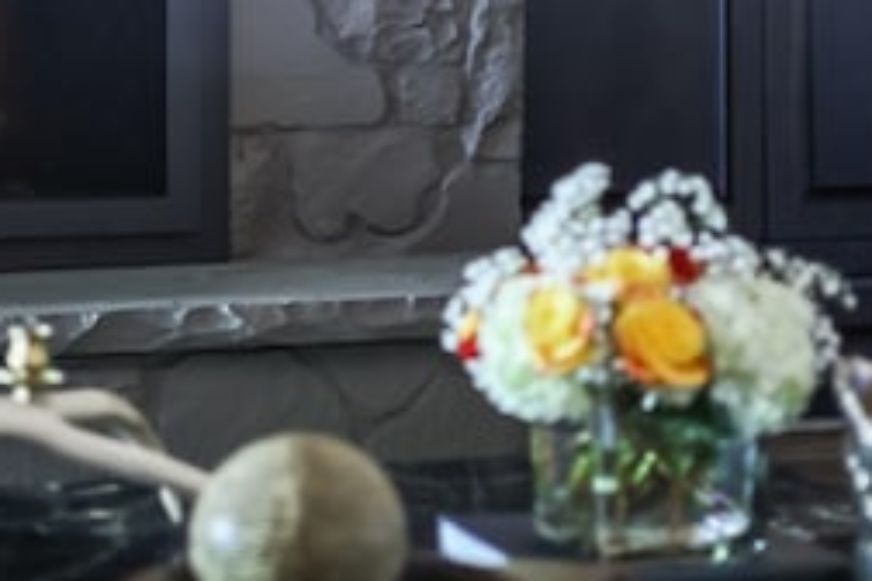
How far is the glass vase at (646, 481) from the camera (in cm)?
212.3
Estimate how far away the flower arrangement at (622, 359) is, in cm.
204.5
